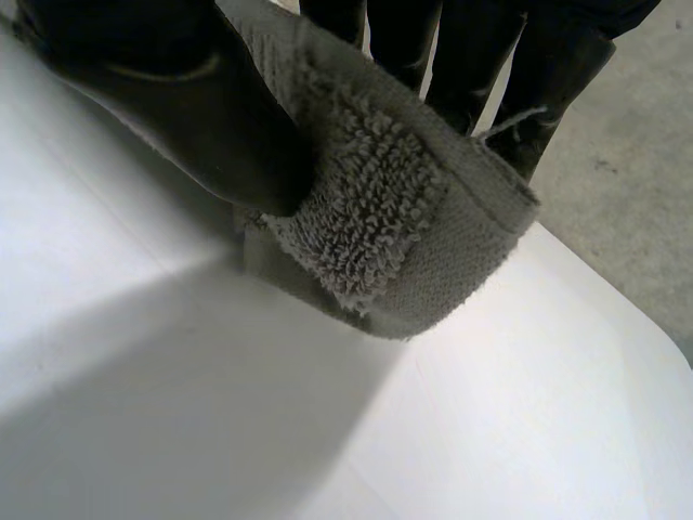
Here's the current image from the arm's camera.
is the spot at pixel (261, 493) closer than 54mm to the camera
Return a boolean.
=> false
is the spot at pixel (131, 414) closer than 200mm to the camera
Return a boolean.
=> true
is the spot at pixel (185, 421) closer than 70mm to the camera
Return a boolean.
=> false
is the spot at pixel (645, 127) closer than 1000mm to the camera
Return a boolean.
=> true
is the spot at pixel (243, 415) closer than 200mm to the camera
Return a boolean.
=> true
